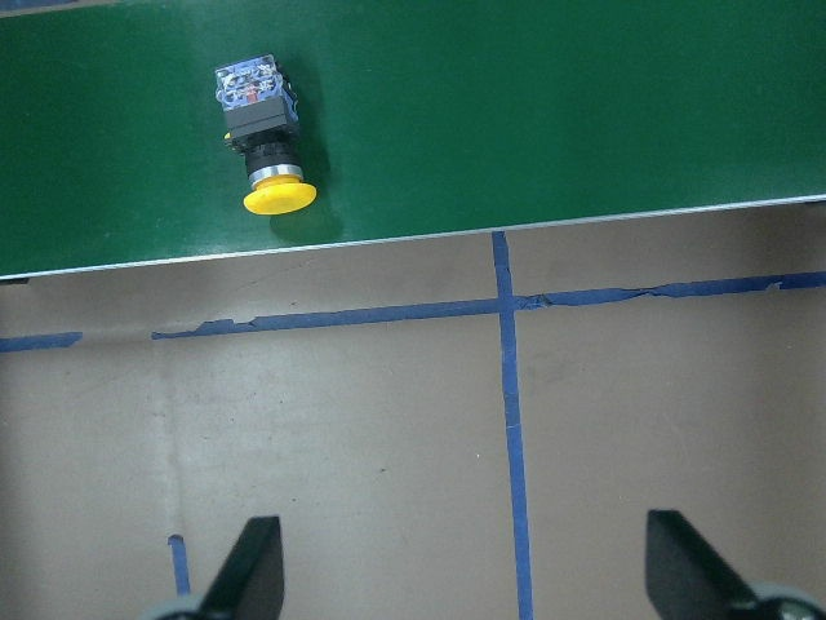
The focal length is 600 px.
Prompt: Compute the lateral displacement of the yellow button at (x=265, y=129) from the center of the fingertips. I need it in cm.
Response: left: 9

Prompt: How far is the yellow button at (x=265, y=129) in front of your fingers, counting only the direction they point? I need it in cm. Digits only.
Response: 17

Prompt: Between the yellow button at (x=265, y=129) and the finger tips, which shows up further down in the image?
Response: the finger tips

